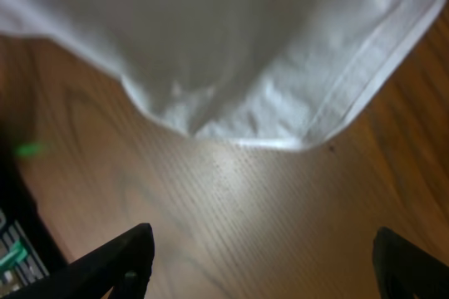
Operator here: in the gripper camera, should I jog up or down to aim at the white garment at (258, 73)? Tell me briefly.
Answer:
Direction: up.
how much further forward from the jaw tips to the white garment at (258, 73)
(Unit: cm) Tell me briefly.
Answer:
The white garment at (258, 73): 15.1 centimetres.
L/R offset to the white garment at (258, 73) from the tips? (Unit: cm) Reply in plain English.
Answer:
0.5 centimetres left to line up with the white garment at (258, 73).
